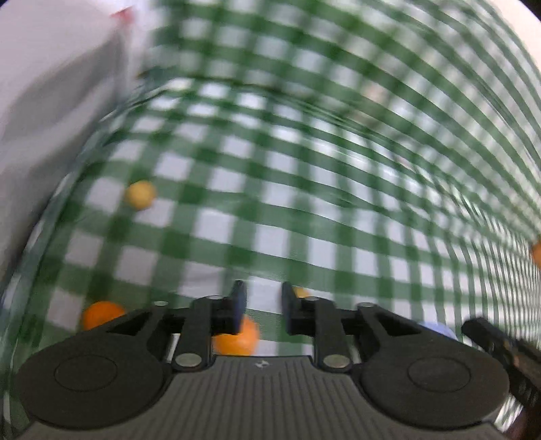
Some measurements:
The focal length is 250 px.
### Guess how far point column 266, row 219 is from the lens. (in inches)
Around 10.6 in

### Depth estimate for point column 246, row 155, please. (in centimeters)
Around 30.5 cm

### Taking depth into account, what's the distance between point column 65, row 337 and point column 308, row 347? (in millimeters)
Around 224 mm

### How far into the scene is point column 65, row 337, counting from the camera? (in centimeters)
Around 14.3 cm

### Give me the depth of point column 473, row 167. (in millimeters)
Around 426 mm

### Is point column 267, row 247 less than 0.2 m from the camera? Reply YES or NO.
NO

